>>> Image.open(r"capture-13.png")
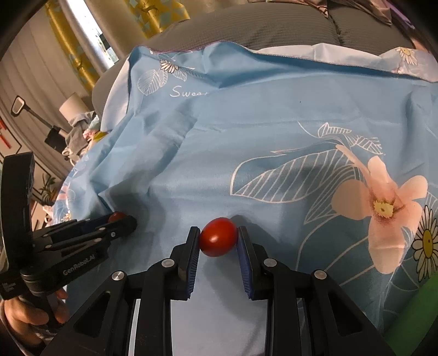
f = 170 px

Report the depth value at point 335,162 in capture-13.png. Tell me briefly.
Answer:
It's about 9.9 cm away.
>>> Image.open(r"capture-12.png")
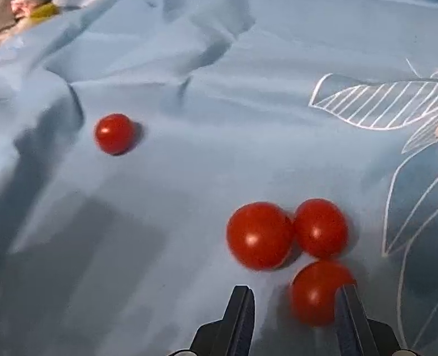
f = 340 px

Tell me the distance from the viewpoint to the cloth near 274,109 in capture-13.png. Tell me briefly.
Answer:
20.7 cm, roughly.
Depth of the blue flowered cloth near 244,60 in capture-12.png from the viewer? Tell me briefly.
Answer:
The depth is 25.0 cm.
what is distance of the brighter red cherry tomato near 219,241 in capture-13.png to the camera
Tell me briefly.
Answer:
The depth is 10.6 cm.
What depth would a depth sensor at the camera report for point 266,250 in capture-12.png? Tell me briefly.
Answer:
Roughly 14.6 cm.
